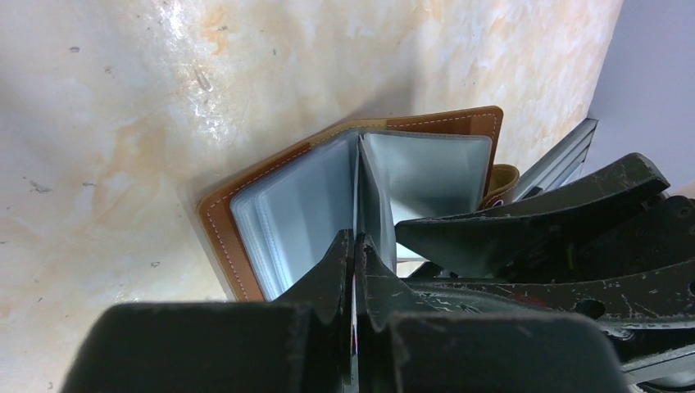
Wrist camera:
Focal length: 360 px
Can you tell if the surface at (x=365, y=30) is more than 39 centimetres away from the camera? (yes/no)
No
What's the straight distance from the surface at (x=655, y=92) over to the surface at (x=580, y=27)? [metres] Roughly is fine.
~0.23 metres
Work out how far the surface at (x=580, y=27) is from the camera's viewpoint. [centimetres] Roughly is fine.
~36 centimetres
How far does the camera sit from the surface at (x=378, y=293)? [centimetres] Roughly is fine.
~8 centimetres
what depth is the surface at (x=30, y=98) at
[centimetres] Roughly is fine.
~9 centimetres
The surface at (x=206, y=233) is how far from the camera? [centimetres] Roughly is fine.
~14 centimetres
